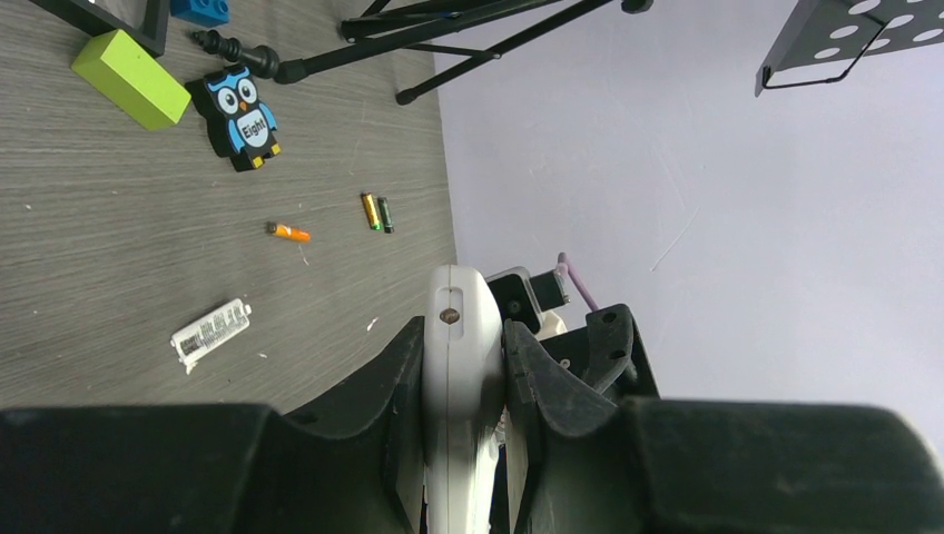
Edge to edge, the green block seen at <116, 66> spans 34mm.
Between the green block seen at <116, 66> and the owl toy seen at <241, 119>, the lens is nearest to the green block.
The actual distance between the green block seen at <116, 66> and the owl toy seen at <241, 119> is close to 93mm.
